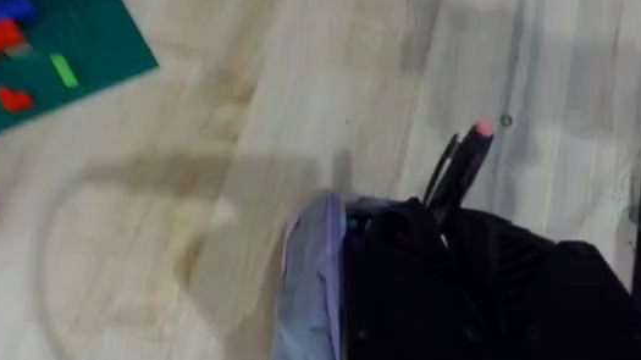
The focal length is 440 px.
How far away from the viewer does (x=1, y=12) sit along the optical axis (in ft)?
1.02

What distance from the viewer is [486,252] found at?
155 mm

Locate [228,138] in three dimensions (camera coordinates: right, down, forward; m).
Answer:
(-0.072, -0.033, 0.351)

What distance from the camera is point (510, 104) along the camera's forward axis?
0.41m

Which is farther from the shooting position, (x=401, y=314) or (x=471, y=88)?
(x=471, y=88)

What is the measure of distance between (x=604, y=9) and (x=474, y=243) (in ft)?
1.42

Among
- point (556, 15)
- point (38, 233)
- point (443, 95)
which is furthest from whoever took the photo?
point (556, 15)

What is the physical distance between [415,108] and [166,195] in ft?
0.72

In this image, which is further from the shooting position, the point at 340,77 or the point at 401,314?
the point at 340,77

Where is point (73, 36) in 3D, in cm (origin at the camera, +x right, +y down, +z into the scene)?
(-18.4, -10.8, 33.8)

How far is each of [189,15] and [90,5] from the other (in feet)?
0.24

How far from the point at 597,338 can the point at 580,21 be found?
434mm

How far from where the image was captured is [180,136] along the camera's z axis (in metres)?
0.34

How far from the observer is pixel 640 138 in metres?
0.43

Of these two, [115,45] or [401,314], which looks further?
[115,45]

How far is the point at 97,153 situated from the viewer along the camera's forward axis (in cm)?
32.9

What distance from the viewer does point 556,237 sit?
397 mm

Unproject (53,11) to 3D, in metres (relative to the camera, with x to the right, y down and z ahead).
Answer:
(-0.200, -0.126, 0.338)

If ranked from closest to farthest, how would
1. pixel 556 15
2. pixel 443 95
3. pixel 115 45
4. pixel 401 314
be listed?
pixel 401 314
pixel 115 45
pixel 443 95
pixel 556 15

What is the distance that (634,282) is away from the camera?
0.40 m

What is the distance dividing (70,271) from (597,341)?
315mm

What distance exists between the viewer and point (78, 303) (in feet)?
1.01

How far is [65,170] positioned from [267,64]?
0.17 meters
